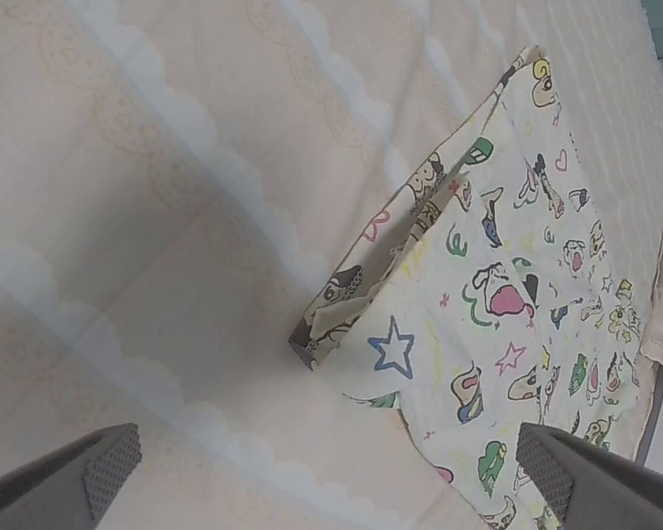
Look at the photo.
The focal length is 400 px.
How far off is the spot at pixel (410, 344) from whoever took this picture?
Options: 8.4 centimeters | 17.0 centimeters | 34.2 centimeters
17.0 centimeters
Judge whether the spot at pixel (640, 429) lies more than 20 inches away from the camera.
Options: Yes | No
Yes
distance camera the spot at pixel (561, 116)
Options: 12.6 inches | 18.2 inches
12.6 inches
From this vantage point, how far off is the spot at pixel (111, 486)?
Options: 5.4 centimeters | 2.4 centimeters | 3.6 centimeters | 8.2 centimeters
8.2 centimeters
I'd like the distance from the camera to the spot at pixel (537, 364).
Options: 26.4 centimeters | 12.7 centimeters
26.4 centimeters
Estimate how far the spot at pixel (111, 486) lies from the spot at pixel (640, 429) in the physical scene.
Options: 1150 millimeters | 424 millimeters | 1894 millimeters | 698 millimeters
1150 millimeters
